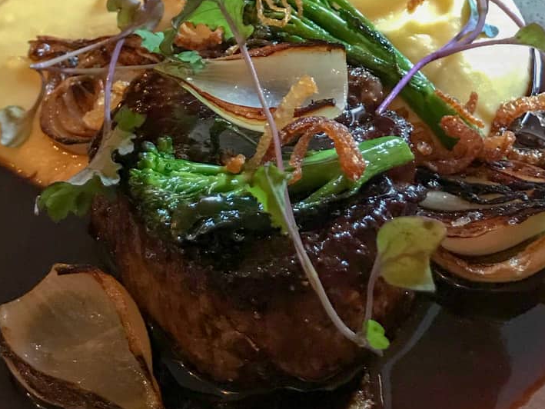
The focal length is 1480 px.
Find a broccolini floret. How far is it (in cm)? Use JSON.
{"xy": [232, 194], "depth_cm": 35.8}
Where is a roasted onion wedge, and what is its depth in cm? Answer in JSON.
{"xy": [501, 222], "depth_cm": 37.0}
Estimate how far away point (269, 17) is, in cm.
40.3
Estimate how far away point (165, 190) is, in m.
0.361
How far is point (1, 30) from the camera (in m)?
0.439
